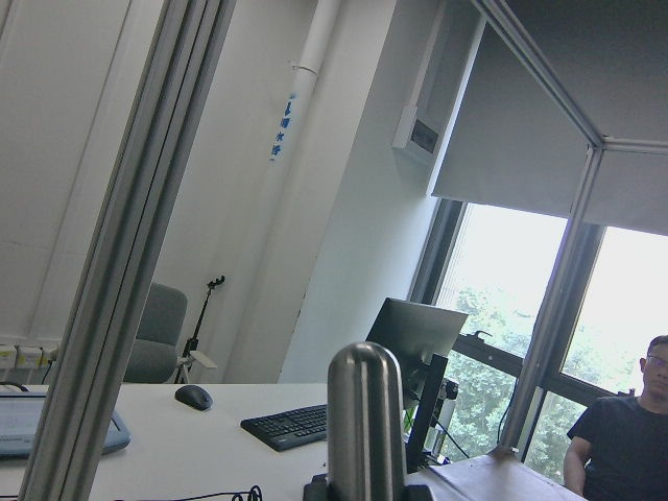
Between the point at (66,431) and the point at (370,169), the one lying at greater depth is the point at (370,169).
